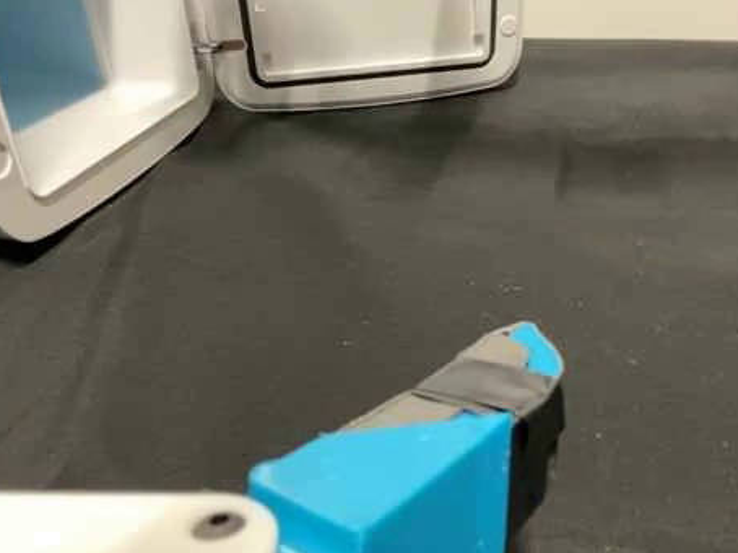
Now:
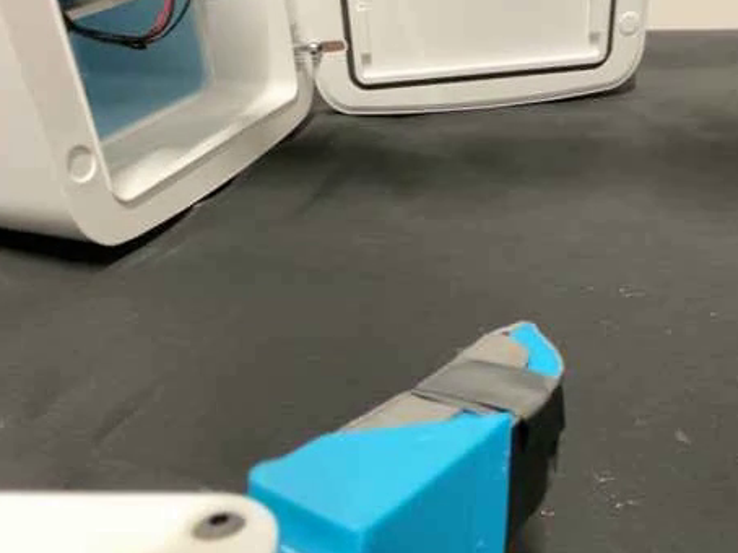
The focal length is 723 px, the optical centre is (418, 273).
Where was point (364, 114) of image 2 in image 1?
[266, 111]
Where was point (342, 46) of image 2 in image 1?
[242, 45]
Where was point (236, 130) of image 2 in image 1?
[143, 127]
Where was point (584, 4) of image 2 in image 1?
[468, 7]
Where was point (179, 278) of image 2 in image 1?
[99, 272]
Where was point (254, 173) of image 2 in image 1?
[163, 170]
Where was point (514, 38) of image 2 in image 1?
[406, 38]
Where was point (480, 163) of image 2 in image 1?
[379, 156]
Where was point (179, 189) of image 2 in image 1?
[92, 186]
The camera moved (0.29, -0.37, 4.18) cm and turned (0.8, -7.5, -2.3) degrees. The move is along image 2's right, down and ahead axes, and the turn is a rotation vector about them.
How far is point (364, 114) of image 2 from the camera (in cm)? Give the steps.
In image 1: (266, 111)
Lens distortion: small
Corrected for the turn = (266, 111) rotated by (-0.8, 7.5, 2.3) degrees = (369, 120)
Shift in y = 120 - 114 = 6 px, too small to triangulate
Estimated depth ≈ 59.1 cm
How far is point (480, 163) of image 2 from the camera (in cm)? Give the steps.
In image 1: (379, 156)
Lens distortion: small
Corrected for the turn = (379, 156) rotated by (-0.8, 7.5, 2.3) degrees = (478, 167)
Shift in y = 167 - 163 = 4 px, too small to triangulate
Estimated depth ≈ 48.2 cm
